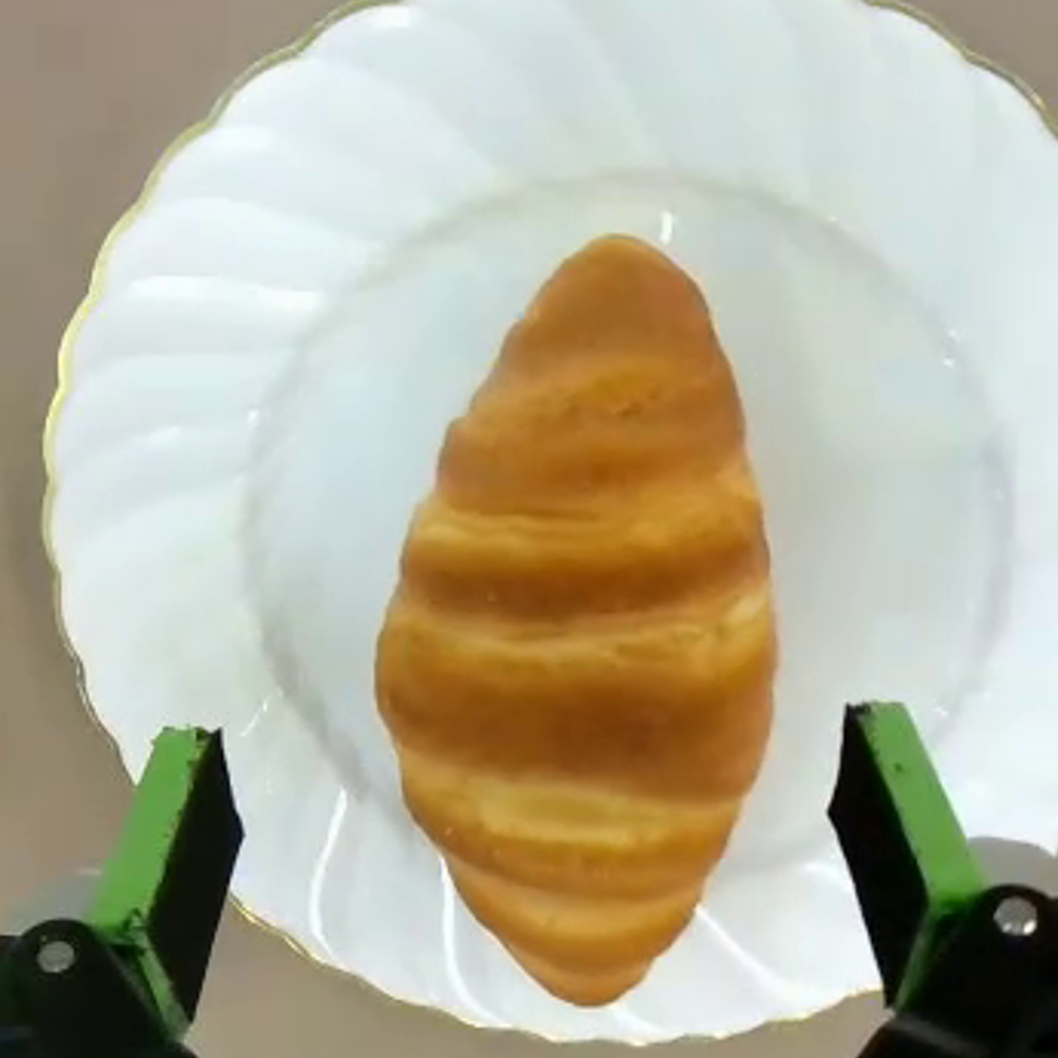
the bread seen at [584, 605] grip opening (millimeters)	63
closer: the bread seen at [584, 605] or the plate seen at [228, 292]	bread
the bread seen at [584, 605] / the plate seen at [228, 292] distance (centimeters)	8
